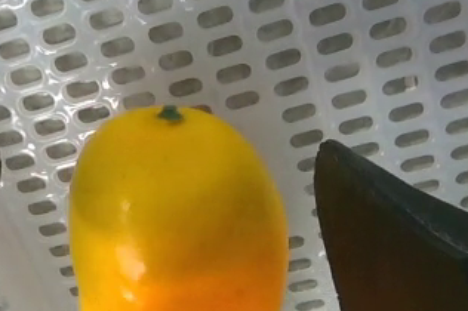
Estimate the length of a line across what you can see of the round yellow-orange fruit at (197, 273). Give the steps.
Real size ≈ 5.7 cm
Edge pixels: (76, 273), (285, 273)
Apparent size = 285 - 76 = 209 px
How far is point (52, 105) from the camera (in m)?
0.190
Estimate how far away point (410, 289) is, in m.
0.087
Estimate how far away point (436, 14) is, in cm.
16.9
